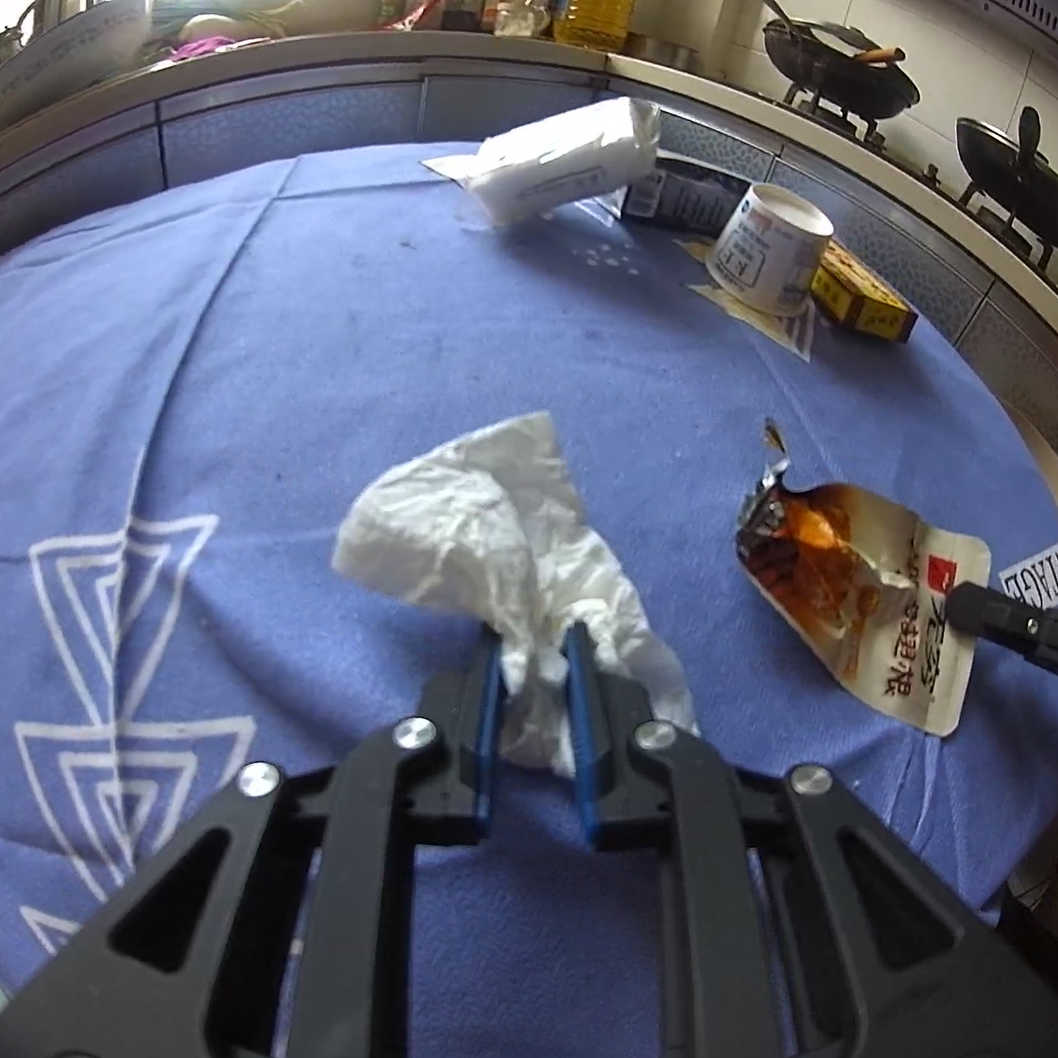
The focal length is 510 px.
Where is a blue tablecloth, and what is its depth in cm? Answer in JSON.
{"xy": [277, 346], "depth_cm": 17.7}
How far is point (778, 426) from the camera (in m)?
0.20
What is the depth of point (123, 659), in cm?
10.5
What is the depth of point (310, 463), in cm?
15.0
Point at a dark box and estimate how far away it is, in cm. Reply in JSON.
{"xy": [675, 193], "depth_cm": 24.8}
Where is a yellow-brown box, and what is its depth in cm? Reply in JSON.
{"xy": [866, 300], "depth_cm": 22.1}
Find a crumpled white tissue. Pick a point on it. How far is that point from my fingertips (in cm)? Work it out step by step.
Where the fingertips would meet: pixel (528, 656), depth ≈ 13.1 cm
Crumpled white tissue: pixel (475, 526), depth ≈ 11.1 cm
Ahead = object depth − fingertip depth = 11.1 − 13.1 = -2.0 cm
Right of the fingertips ≈ -1.2 cm
Down from the fingertips ≈ -3.4 cm
Straight-line distance = √(ahead² + right² + down²) = √((-2.0)² + (-1.2)² + (-3.4)²) = 4.1 cm
